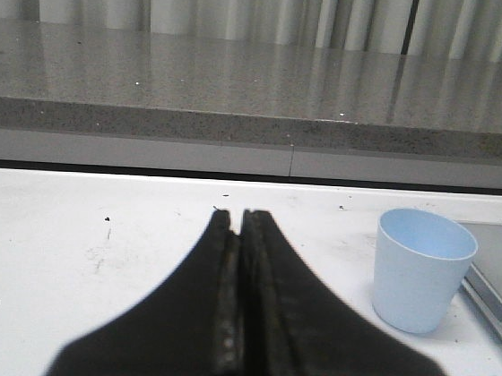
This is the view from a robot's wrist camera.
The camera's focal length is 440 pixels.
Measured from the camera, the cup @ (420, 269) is 34 cm away.
